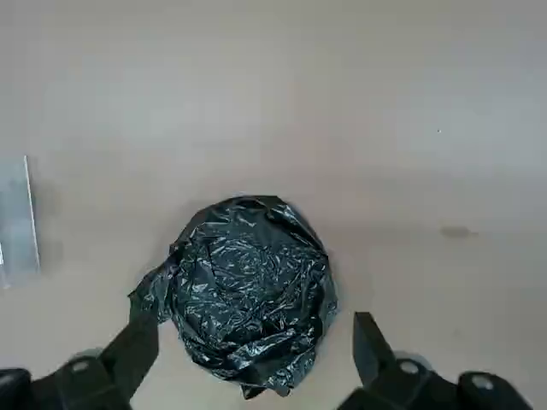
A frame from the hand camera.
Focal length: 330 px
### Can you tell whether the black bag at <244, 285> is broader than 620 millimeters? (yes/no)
no

